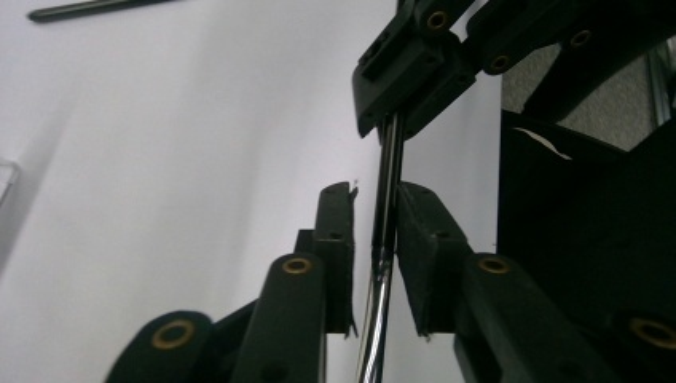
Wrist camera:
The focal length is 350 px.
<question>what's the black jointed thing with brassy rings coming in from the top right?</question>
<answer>it looks like another robot gripper.</answer>
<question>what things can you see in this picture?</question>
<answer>there are two black robot grippers, a shiny thin rod, another dark stick, part of something clear, and a white tabletop with grey floor beyond it.</answer>
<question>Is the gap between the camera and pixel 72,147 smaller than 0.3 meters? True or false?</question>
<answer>True.</answer>
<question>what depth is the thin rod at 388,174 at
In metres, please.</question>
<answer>0.100 meters.</answer>
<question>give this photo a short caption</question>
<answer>two robot grippers at a shiny rod</answer>
